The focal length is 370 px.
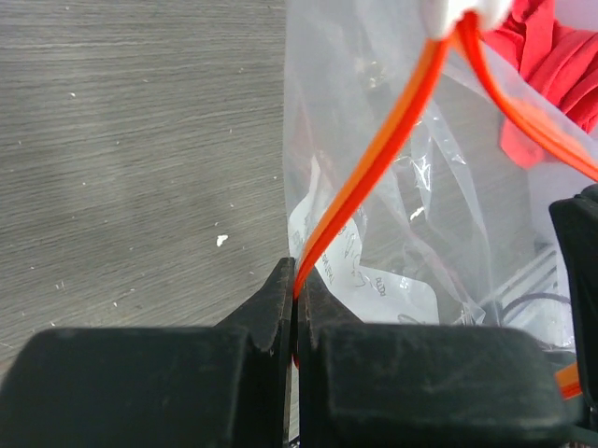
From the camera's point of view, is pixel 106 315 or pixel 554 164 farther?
pixel 554 164

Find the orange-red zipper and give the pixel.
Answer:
(374, 159)

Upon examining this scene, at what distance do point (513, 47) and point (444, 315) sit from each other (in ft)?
1.202

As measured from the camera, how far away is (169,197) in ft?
0.828

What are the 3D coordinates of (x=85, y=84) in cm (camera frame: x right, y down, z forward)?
(-13.0, -8.6, 22.1)

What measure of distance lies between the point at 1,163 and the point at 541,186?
2.243ft

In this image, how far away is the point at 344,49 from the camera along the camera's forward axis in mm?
298

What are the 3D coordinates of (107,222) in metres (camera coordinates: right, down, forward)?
(-0.121, -0.002, 0.231)

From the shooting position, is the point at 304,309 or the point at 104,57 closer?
the point at 304,309

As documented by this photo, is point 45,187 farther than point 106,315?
No

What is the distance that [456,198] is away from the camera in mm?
457

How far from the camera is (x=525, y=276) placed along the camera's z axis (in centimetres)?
57.9

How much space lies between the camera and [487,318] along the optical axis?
502 mm

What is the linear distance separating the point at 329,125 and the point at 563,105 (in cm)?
39.3

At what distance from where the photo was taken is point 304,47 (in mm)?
290

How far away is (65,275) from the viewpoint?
21.8 centimetres

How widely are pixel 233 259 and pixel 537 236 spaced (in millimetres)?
558

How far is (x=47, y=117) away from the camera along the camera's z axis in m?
0.210
